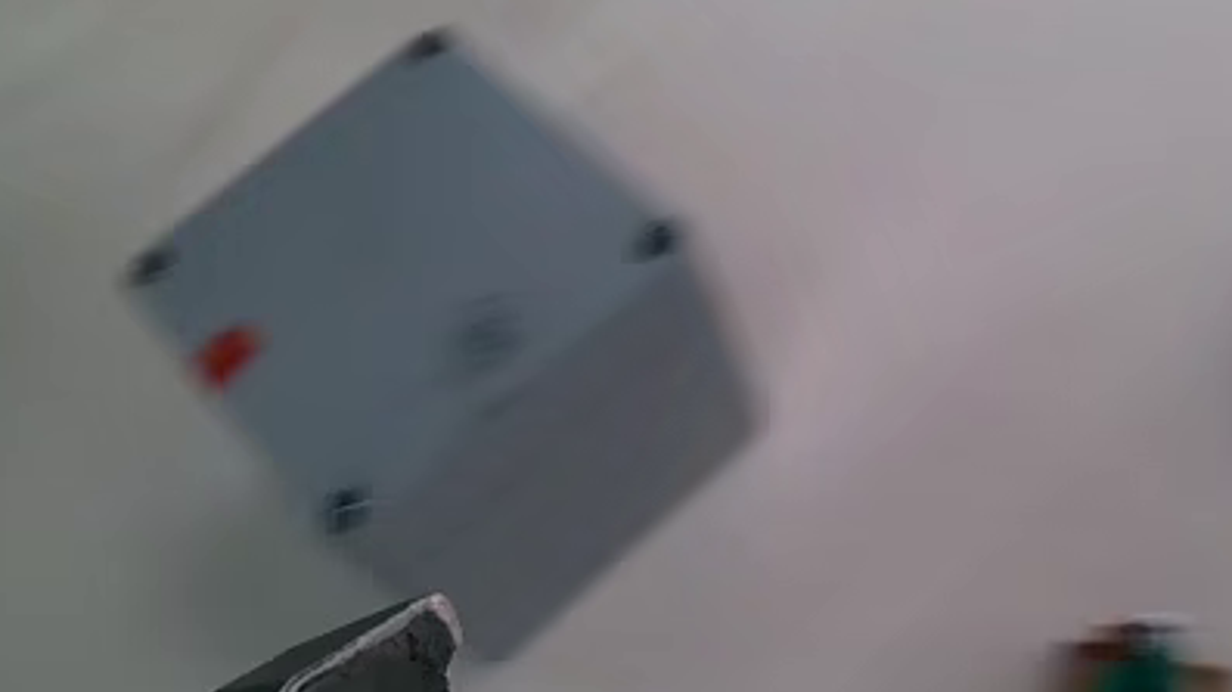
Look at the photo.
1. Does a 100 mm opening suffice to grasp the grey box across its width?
yep
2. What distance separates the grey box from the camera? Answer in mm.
The grey box sits about 174 mm away.
